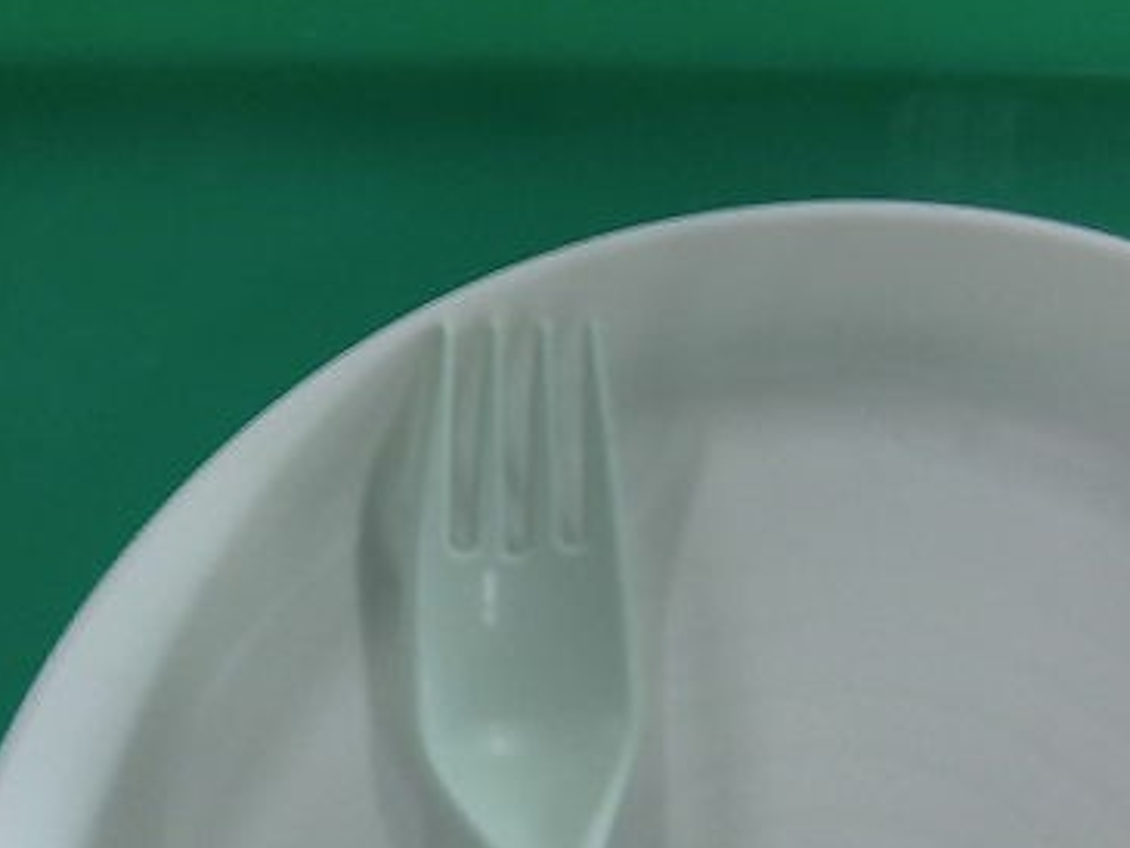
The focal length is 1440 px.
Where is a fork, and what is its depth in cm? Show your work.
Location: (521, 595)
Opposite edges: (441, 811), (618, 810)
Span in pixels = √((618 - 441)² + (811 - 810)²) = 177 px
Physical span ≈ 1.8 cm
Depth = focal length × physical span / span in pixels = 1440 × 1.8 / 177 = 14.6 cm
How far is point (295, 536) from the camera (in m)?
0.15
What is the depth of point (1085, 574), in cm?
15.3
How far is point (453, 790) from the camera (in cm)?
14.8
